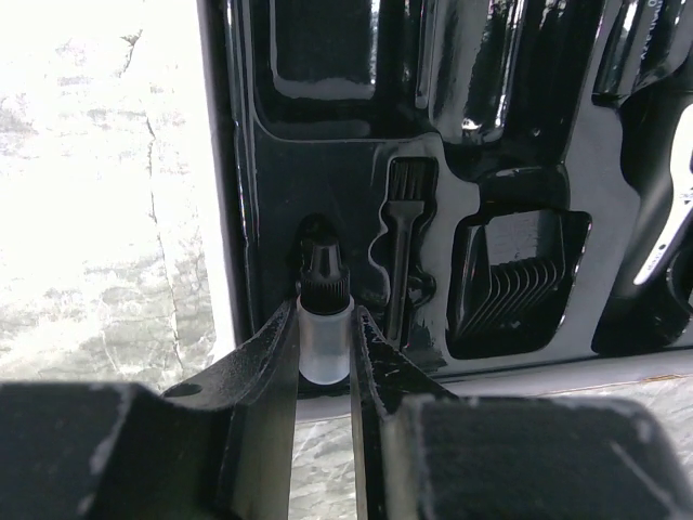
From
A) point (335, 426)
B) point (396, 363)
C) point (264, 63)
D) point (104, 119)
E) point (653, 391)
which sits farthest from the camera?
point (653, 391)

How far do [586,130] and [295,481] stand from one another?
0.809 feet

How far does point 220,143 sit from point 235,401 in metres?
0.073

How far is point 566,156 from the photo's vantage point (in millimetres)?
139

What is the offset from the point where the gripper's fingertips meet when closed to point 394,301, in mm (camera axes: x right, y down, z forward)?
(24, -4, 2)

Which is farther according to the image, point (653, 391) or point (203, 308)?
point (653, 391)

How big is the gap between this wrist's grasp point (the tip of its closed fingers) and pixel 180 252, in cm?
7.8

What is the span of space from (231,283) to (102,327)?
10.2cm

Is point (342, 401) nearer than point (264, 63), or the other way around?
point (264, 63)

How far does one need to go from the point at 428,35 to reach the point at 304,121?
0.147 ft

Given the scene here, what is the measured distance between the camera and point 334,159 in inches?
4.90

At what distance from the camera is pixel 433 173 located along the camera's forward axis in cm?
13.2

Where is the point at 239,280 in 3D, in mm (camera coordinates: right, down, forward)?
(-33, 5, 134)

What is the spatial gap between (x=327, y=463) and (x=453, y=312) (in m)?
0.156

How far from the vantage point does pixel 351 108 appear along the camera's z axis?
124 millimetres

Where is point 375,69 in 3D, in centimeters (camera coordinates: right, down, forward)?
(0.9, -5.6, 12.3)

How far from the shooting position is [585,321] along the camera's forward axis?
171 mm

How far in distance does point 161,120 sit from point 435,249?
11.3 cm

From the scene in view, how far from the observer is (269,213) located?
0.417ft

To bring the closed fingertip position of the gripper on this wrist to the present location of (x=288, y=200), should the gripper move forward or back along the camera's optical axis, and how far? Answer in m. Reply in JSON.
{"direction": "back", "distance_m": 0.023}

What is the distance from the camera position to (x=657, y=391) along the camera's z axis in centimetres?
28.5

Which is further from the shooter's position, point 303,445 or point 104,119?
point 303,445

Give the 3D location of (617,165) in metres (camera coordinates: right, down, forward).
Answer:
(0.093, -0.033, 0.144)

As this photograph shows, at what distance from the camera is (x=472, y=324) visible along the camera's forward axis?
16.4cm

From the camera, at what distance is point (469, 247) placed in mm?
148

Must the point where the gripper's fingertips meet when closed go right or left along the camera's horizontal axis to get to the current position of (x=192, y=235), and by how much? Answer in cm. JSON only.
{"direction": "left", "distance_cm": 6.0}

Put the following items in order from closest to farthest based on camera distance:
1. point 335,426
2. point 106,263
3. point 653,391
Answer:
point 106,263, point 335,426, point 653,391
